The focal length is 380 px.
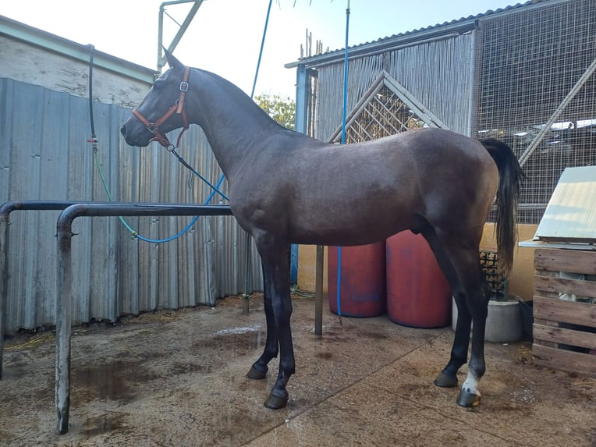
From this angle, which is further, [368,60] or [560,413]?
[368,60]

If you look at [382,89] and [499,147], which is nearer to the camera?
[499,147]

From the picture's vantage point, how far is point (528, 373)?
2.51 m

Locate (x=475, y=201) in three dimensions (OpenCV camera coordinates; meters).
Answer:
(0.97, -0.12, 2.05)

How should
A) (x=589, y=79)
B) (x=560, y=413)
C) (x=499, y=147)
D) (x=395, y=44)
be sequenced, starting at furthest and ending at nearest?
(x=395, y=44)
(x=589, y=79)
(x=499, y=147)
(x=560, y=413)

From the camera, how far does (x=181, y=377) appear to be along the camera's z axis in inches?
93.7

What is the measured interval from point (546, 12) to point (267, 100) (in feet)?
57.8

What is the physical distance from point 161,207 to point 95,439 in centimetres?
113

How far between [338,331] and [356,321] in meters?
0.40

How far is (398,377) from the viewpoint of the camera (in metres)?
2.42

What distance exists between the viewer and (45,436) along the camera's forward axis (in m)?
1.70

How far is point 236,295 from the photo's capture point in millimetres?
4704

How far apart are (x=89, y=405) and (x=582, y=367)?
2971 mm

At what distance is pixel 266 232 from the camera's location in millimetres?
2141

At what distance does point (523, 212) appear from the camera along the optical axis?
3.80m

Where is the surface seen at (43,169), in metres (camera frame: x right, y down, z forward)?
(-2.13, -0.45, 3.17)

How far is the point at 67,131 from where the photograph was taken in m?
3.30

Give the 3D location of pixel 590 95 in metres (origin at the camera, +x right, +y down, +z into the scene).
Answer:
(2.70, -1.18, 3.49)

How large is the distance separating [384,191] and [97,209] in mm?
1441

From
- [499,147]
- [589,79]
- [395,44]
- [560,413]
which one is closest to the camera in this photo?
[560,413]

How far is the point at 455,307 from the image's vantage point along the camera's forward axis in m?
3.25

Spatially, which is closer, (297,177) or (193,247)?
(297,177)

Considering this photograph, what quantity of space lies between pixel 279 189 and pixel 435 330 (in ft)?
7.54
